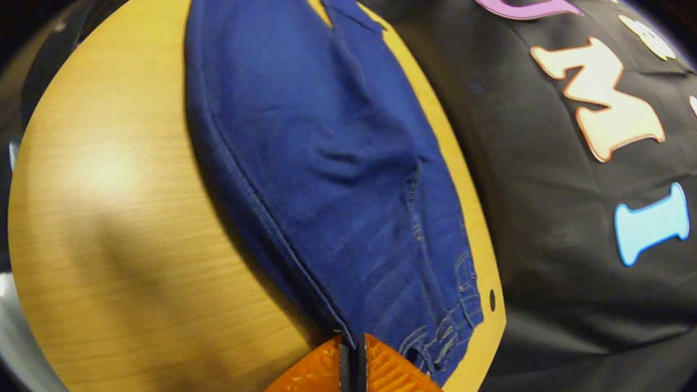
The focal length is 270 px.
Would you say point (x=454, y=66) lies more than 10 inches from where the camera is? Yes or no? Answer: yes
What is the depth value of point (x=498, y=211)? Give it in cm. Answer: 58.9 centimeters
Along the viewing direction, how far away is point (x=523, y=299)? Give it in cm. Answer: 55.5 centimeters
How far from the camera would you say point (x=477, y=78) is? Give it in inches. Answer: 22.6 inches
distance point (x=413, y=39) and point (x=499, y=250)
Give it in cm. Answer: 74.7 centimeters
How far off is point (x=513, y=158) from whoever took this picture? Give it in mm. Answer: 548 millimeters
